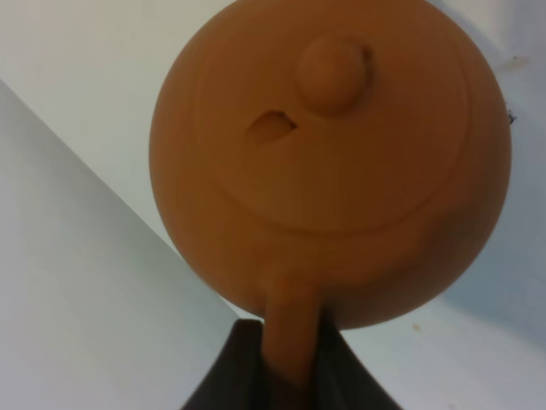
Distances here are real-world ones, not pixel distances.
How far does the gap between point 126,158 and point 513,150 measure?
0.283 m

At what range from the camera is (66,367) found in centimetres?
39.4

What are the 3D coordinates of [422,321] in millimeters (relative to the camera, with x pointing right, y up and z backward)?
(74, -57, -267)

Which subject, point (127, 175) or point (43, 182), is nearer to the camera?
point (127, 175)

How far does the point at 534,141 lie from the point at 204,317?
308 mm

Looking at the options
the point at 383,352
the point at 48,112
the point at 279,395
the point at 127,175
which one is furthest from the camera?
the point at 48,112

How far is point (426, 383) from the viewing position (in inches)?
11.42

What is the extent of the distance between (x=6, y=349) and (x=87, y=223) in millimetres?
115

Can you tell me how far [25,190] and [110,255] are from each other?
9.5cm

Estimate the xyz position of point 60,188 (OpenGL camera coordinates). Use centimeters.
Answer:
(-18.4, 1.5, -46.8)

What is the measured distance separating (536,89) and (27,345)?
372mm

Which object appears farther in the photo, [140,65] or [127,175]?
[127,175]

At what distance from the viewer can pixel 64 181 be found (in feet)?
1.550

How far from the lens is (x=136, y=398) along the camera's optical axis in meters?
0.393

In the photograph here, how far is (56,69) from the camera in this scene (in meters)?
0.399

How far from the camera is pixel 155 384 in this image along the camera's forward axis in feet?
1.312

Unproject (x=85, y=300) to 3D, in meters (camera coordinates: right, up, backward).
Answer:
(-0.146, -0.074, -0.422)

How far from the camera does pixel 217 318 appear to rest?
43.2 cm

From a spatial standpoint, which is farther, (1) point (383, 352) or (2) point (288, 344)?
(1) point (383, 352)

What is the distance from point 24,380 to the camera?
0.384 meters

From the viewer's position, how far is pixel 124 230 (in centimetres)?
45.7

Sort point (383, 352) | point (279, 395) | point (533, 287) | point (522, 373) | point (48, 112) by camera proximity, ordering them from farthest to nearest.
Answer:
point (48, 112) > point (383, 352) > point (522, 373) > point (533, 287) > point (279, 395)

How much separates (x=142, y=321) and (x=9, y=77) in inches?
9.57
